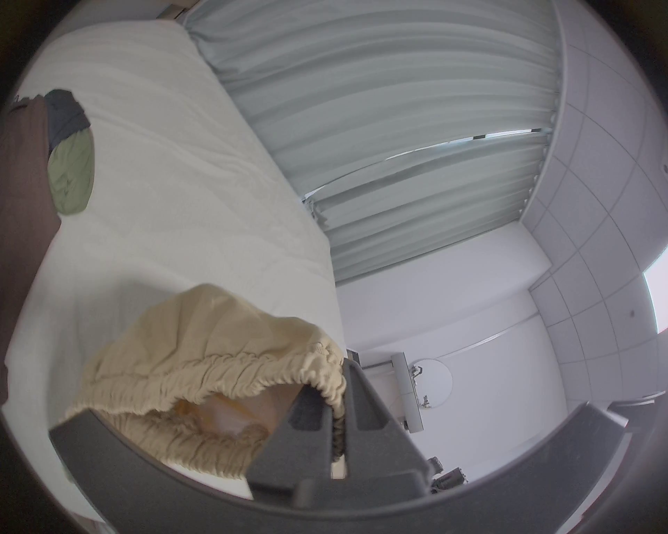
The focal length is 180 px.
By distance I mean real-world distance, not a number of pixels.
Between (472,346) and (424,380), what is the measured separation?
2.655 ft

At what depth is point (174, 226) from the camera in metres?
0.312

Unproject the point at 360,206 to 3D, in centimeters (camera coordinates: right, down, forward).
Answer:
(22.0, -49.6, 142.5)

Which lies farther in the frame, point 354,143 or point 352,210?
point 352,210

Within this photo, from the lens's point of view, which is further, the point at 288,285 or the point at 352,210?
the point at 352,210

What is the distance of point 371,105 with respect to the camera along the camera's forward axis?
80.7 cm

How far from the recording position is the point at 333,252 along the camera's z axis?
1869 millimetres

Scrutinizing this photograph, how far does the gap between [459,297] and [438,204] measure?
1.159m

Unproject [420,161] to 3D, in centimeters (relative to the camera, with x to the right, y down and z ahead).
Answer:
(63.2, -77.1, 112.0)

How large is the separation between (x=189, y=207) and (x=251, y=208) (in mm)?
294

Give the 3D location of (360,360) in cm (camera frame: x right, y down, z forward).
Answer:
(38.1, 130.4, 234.0)

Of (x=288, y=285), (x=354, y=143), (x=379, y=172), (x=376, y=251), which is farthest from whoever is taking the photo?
(x=376, y=251)

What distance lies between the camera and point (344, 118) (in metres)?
0.868

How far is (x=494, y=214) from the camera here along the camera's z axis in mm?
1629

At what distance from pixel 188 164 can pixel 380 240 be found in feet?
5.435

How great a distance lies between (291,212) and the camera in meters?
1.048

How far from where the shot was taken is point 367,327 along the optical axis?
2.135 meters

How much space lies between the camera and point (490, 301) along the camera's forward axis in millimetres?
1785

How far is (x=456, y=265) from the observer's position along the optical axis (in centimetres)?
197.4

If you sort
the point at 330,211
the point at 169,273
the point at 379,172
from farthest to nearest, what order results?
the point at 330,211 → the point at 379,172 → the point at 169,273

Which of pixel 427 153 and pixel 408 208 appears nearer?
pixel 427 153

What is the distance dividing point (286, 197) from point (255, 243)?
1.802 ft

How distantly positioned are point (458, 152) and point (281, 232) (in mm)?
1409
